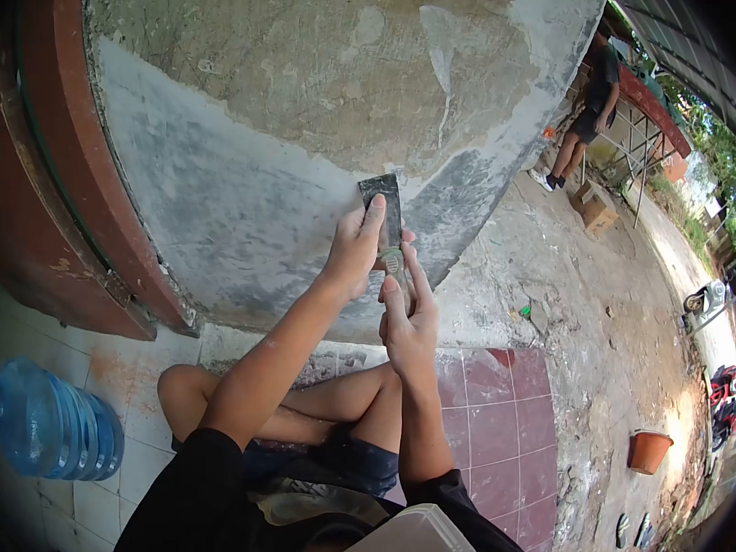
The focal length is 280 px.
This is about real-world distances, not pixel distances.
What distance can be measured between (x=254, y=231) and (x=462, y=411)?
2.489ft

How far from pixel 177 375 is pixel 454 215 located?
0.60 m

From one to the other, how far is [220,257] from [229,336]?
0.36 meters

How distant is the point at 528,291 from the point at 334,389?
1002mm

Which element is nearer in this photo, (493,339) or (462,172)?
(462,172)

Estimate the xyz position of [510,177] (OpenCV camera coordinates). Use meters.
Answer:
(0.188, -0.129, 0.322)

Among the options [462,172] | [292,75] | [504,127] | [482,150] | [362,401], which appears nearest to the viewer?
[292,75]

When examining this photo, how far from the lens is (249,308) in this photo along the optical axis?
638 millimetres

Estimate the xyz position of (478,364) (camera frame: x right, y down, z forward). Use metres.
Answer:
(0.373, 0.292, 0.862)

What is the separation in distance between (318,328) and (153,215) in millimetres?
351

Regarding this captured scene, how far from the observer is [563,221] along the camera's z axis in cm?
158.1

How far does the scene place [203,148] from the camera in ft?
0.94

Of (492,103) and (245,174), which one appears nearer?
(492,103)

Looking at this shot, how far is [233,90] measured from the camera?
0.23m

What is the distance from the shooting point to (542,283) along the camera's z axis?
1.20 m

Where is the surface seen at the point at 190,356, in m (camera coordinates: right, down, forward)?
(-0.492, 0.224, 0.649)

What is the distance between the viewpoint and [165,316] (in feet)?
1.93

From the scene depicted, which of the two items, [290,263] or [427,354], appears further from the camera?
[290,263]

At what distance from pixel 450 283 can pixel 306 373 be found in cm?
63.1

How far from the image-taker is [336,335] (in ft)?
2.50

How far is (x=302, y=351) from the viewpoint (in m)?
0.31

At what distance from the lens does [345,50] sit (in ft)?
0.67

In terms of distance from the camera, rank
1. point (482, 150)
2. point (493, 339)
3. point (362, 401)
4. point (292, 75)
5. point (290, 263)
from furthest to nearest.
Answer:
point (493, 339)
point (362, 401)
point (290, 263)
point (482, 150)
point (292, 75)
